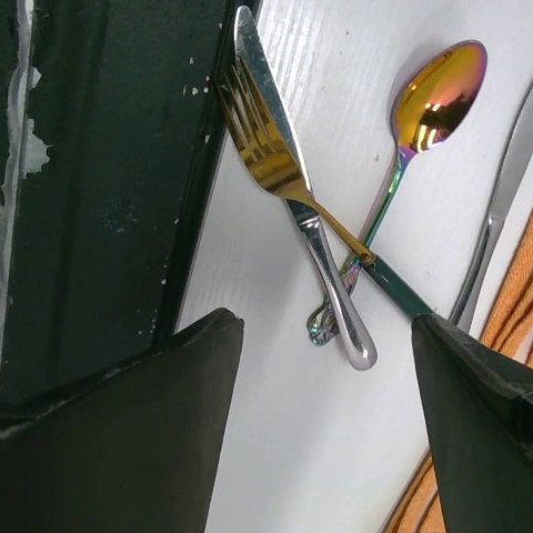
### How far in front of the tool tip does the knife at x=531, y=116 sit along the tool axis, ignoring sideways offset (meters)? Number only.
0.121

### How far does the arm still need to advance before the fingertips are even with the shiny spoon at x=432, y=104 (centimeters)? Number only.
9.3

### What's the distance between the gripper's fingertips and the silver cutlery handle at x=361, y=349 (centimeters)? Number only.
10.5

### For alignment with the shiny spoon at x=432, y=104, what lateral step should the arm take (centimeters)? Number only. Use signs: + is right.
4.6

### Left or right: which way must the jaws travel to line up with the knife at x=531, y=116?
right

